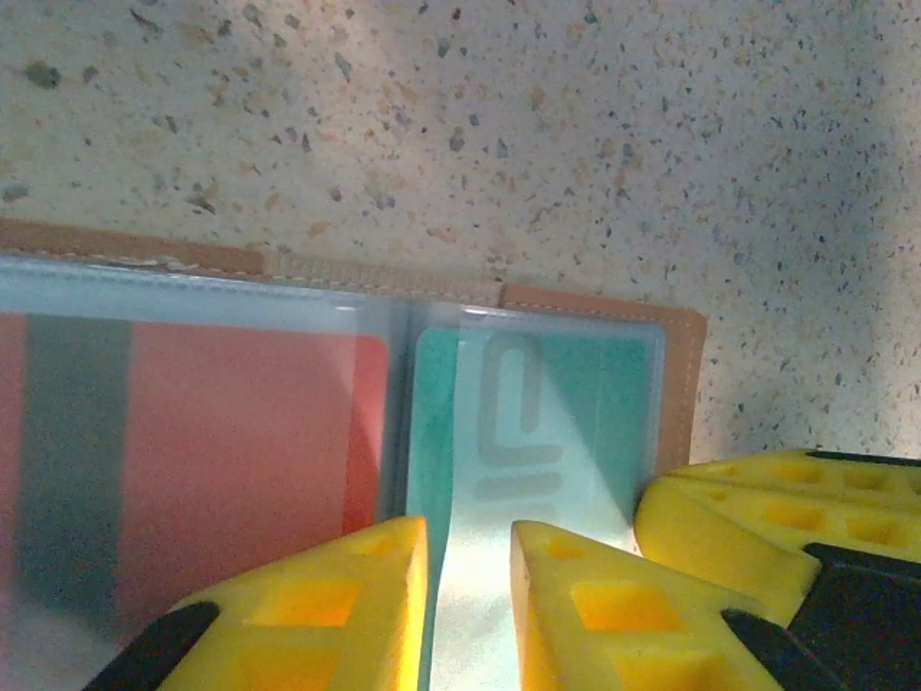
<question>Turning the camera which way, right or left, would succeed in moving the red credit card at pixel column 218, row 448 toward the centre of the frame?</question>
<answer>left</answer>
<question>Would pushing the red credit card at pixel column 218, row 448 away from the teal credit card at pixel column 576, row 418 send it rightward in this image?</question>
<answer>no</answer>
